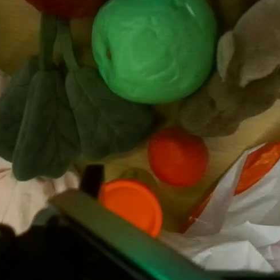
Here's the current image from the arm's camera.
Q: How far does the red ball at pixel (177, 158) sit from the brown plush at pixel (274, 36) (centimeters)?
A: The distance of the brown plush at pixel (274, 36) from the red ball at pixel (177, 158) is about 11cm.
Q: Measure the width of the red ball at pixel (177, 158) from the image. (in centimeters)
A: For the red ball at pixel (177, 158), the width is 5cm.
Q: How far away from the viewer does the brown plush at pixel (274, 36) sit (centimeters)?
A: The depth of the brown plush at pixel (274, 36) is 23cm.
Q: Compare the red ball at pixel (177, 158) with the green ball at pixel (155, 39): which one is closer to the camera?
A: When the red ball at pixel (177, 158) and the green ball at pixel (155, 39) are compared by distance to the camera, the closer is the green ball.
